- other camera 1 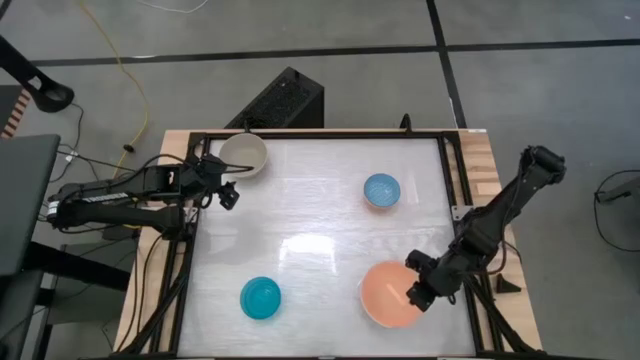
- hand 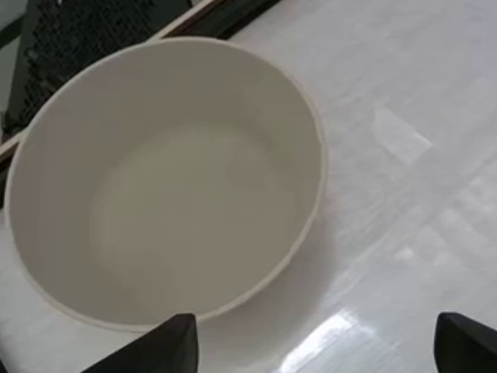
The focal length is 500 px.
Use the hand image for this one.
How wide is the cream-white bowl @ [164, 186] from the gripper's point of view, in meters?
0.171 m.
